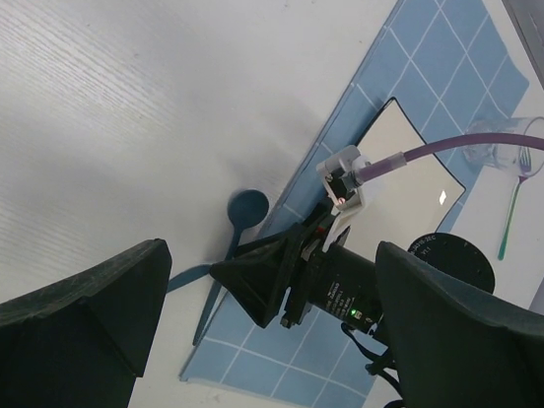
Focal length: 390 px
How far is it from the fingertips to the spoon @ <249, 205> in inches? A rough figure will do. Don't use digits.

ten inches

